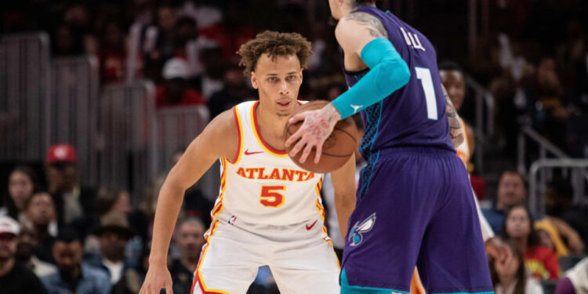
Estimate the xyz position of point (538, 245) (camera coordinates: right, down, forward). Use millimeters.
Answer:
(2318, 938, 15281)

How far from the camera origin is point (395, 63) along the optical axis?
655 cm

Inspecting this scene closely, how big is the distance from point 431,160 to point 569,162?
11900 mm

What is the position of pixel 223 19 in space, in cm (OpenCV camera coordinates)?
(-107, -195, 2456)

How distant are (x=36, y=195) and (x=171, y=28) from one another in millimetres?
7643

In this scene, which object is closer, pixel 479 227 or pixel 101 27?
pixel 479 227

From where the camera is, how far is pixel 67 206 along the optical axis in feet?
57.9

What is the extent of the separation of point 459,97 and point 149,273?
3463 millimetres

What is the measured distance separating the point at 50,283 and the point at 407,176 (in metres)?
8.36

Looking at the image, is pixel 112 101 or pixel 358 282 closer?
pixel 358 282

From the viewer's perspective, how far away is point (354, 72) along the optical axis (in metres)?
7.25

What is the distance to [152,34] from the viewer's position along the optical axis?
22.9 meters

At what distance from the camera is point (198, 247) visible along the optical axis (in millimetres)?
14625

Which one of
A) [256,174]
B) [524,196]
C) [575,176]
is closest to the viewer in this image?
[256,174]

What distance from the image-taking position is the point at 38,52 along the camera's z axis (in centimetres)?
2125

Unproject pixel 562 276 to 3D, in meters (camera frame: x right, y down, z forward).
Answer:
(2.38, 1.15, 14.27)

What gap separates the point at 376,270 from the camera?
6.85m

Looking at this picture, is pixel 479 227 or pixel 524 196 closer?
pixel 479 227

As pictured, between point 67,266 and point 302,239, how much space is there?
6386 mm

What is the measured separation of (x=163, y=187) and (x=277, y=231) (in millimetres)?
782

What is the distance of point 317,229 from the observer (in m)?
9.14

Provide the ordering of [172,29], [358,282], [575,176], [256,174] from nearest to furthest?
[358,282], [256,174], [575,176], [172,29]

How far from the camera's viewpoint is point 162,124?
20281 mm
